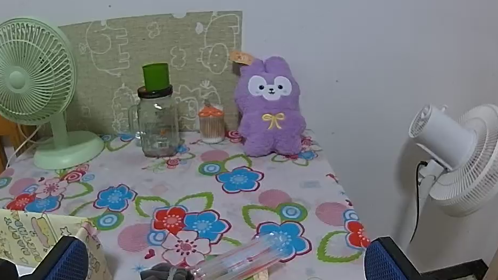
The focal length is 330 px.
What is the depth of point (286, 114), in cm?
65.5
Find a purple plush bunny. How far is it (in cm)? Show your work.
Position in the image: (266, 93)
Edge pixels: (240, 110), (299, 103)
Apparent size = sqrt((299 - 240)^2 + (110 - 103)^2) = 59 px
True size ≈ 12.2 cm
Depth = focal length * true size / apparent size = 330 * 12.2 / 59 = 68.2 cm
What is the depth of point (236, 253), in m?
0.343
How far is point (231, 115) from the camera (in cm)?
79.3
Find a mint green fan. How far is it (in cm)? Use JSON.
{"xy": [28, 68], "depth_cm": 50.6}
